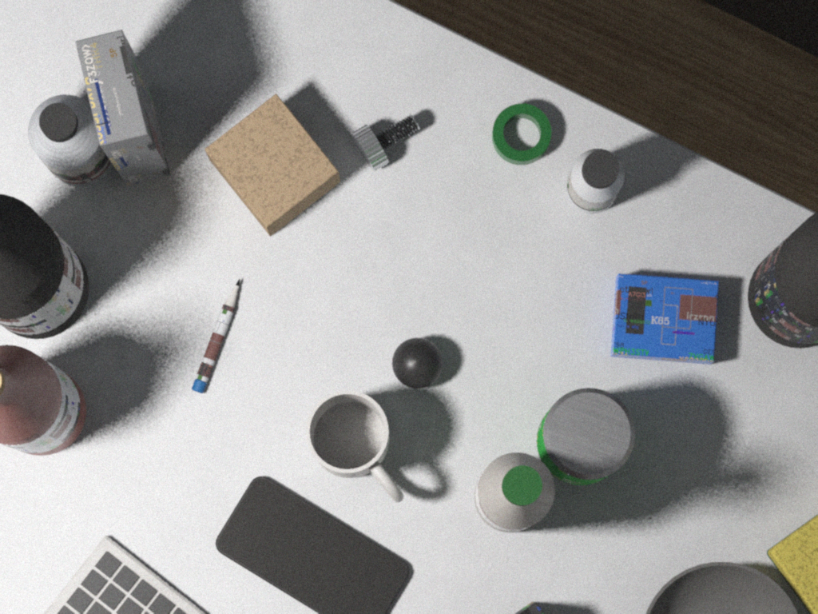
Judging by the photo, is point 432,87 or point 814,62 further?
point 814,62

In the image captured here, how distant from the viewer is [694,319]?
207.5cm

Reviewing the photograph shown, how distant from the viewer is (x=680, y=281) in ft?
6.820

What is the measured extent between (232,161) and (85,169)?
0.122 m

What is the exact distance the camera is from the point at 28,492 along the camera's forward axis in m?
2.086

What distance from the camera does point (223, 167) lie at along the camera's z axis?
2062 millimetres

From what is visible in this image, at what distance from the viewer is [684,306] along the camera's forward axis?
6.812 ft

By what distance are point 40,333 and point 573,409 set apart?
0.451 m

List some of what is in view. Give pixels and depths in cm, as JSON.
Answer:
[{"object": "box", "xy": [122, 107], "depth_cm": 192.9}, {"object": "bottle", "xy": [68, 141], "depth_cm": 199.7}]

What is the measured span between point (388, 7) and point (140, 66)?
8.93 inches

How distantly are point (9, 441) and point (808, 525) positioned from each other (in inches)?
26.07

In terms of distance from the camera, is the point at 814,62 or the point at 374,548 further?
the point at 814,62

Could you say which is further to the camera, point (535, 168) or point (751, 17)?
point (751, 17)

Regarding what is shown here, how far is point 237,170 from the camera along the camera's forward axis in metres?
2.061

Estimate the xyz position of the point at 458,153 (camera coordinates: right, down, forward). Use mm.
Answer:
(42, -132, 2120)

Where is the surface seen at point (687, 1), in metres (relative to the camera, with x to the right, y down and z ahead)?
(0.342, -0.375, 3.030)

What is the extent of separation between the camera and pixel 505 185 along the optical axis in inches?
83.33

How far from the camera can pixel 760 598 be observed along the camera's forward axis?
206.3 cm
